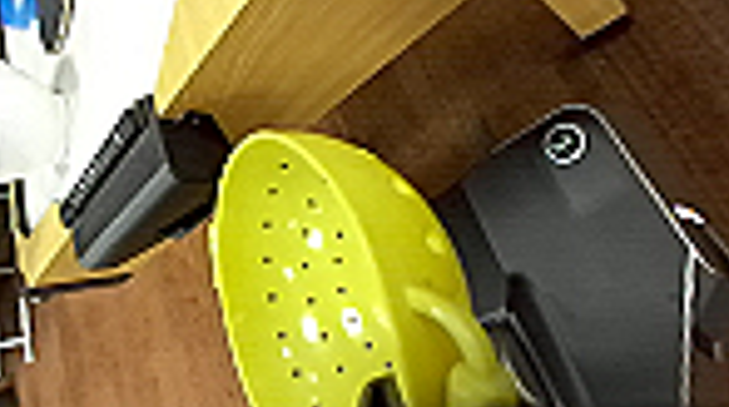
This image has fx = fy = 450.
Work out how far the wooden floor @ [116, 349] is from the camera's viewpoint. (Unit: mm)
2407 mm
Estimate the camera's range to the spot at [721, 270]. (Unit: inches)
20.0 in
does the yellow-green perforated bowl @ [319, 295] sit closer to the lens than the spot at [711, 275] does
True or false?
True
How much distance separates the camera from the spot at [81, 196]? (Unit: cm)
41.5 cm
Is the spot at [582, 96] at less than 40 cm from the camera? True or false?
False
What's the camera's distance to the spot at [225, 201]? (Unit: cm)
20.7 cm
